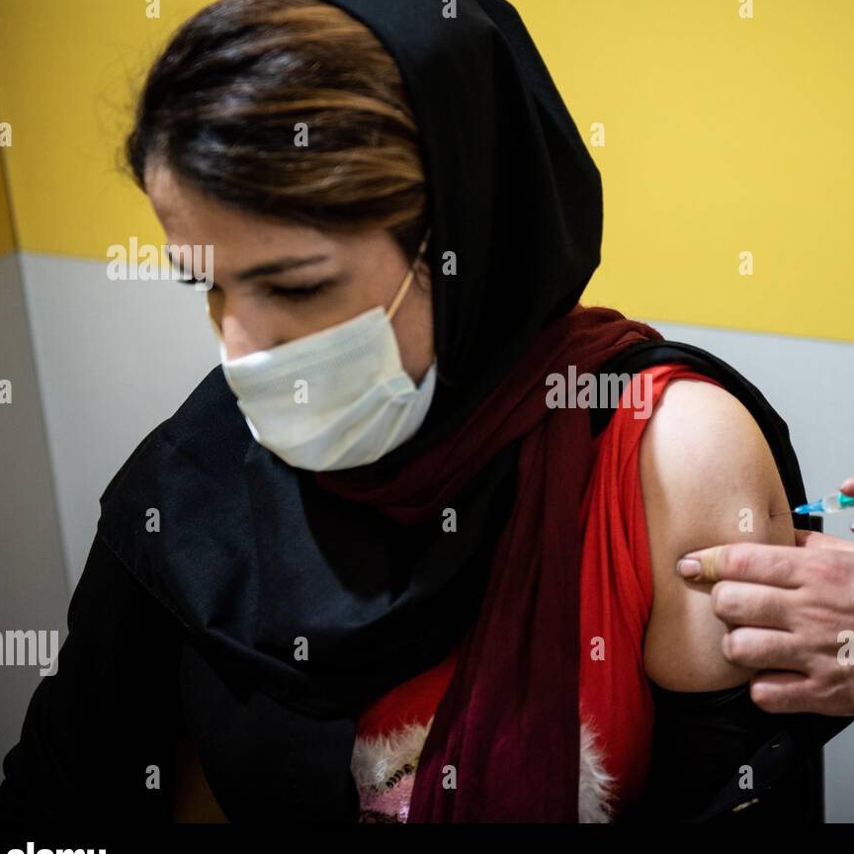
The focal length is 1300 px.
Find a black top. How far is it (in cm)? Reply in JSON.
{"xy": [273, 593], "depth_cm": 114.2}
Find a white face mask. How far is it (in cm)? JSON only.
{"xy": [333, 392], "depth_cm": 105.2}
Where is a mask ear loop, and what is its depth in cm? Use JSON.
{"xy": [406, 279], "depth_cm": 103.4}
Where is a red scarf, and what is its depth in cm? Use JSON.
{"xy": [522, 597], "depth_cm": 108.8}
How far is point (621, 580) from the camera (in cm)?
107.1
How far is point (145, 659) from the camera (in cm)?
124.2
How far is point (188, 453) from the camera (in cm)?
121.4
